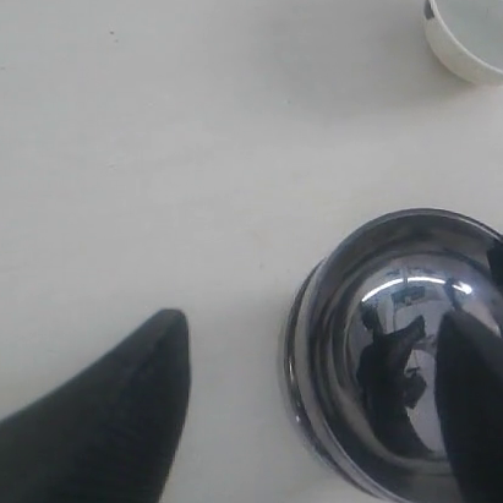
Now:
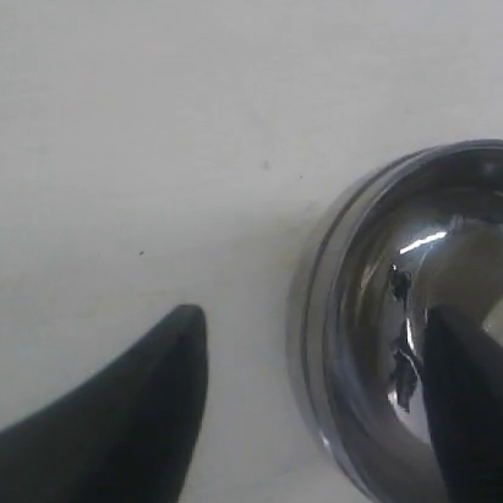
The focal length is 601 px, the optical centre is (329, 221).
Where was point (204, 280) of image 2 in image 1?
[224, 348]
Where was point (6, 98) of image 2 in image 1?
[89, 237]
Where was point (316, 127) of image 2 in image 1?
[297, 234]
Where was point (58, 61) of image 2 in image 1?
[121, 210]
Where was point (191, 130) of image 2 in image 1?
[209, 245]
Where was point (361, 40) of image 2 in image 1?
[325, 172]
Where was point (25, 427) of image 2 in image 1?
on the gripper
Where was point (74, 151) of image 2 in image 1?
[132, 266]
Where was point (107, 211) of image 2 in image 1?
[155, 304]
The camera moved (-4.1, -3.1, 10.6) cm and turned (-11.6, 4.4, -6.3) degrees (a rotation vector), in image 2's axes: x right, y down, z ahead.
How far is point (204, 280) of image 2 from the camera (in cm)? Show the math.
In image 1: (224, 348)
Lens distortion: small
Without the rotation = (224, 348) rotated by (11.6, -4.4, 6.3) degrees = (172, 211)
Shift in y = 211 − 280 = -69 px
Pixels from centre = 211 − 221 = -10 px
Depth = (focal length × move down − pixels from centre × move ahead) / shift = (601 × (-3.1) − (-10) × 10.6) / (-69) = (-1863.1 − (-106)) / (-69) = -1757.1 / (-69) = 25.5 cm
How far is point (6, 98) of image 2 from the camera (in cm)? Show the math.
In image 1: (89, 237)
Lens distortion: small
Without the rotation = (89, 237) rotated by (11.6, -4.4, 6.3) degrees = (35, 82)
Shift in x = 35 − 6 = 29 px
Pixels from centre = 35 − 329 = -294 px
Depth = (focal length × move right − pixels from centre × move ahead) / shift = (601 × (-4.1) − (-294) × 10.6) / 29 = (-2464.1 − (-3116.4)) / 29 = 652.3 / 29 = 22.5 cm
